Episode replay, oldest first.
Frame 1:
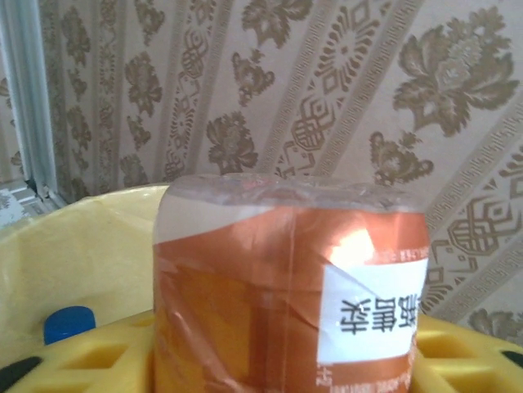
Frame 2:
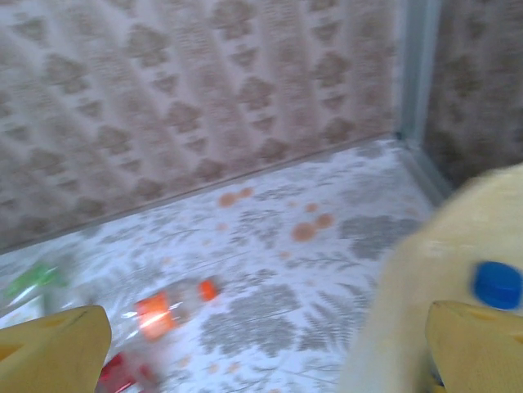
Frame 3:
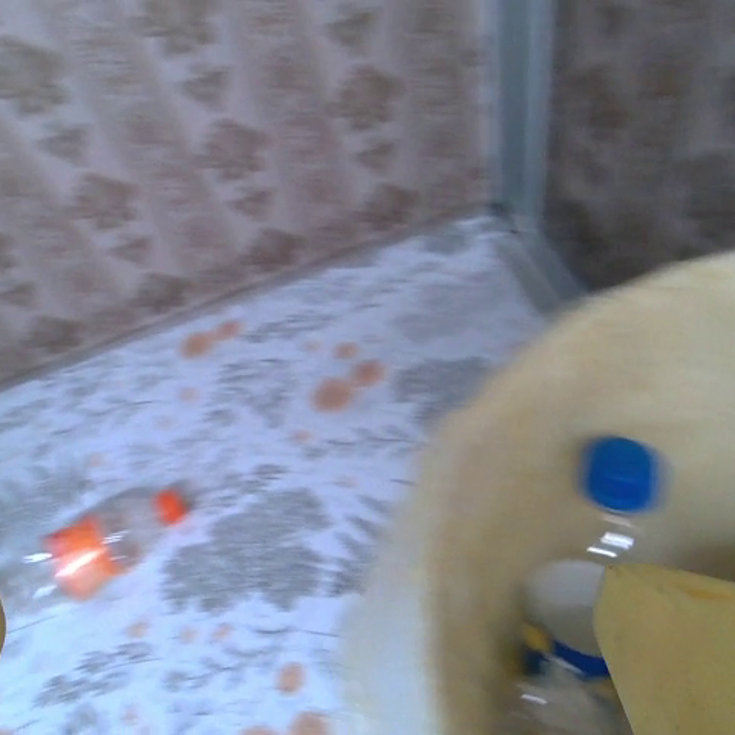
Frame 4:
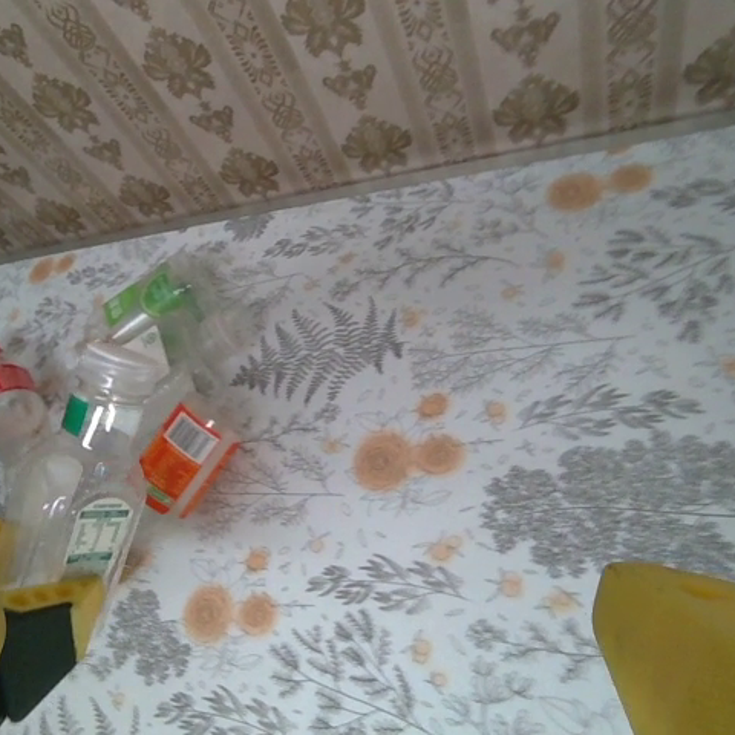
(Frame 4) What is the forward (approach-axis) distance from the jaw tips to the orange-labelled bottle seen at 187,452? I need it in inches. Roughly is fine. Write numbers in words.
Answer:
Twelve inches.
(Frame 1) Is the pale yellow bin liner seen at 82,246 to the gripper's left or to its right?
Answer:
Left.
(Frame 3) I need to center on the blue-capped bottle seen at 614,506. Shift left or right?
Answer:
Right.
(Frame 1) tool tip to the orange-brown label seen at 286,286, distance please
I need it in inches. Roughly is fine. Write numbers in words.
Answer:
Two inches.
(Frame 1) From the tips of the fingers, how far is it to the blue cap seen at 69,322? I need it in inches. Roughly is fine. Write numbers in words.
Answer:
Seven inches.
